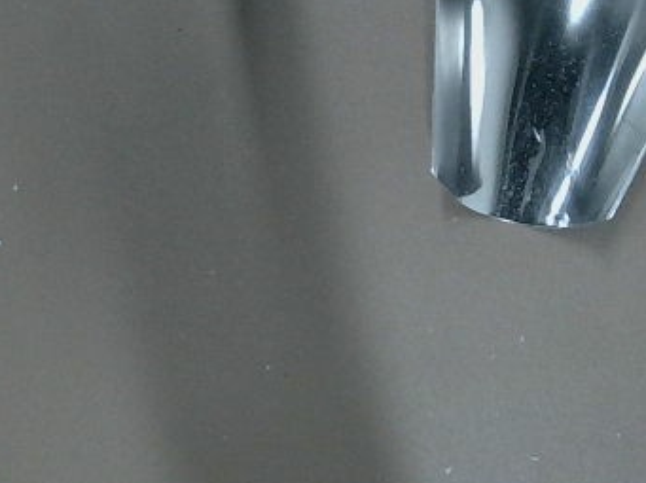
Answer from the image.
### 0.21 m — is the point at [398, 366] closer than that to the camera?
No

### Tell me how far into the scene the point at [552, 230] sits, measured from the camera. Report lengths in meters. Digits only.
0.333

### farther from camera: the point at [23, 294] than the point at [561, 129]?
Yes

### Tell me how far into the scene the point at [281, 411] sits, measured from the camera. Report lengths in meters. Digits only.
0.359

